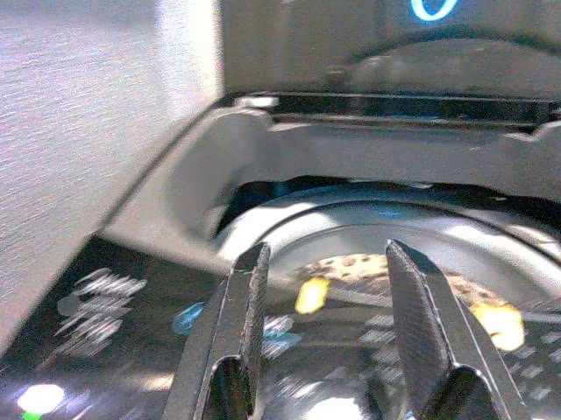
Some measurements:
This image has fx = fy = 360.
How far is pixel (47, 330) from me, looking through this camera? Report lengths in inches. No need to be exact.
That's 6 inches.

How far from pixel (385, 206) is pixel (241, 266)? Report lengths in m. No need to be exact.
I'd say 0.41 metres.

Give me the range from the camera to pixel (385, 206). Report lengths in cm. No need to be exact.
Somewhere near 48 centimetres.

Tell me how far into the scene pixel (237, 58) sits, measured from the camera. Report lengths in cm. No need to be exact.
That's 41 centimetres.

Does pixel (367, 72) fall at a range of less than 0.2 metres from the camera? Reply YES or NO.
NO

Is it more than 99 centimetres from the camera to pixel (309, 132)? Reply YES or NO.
NO

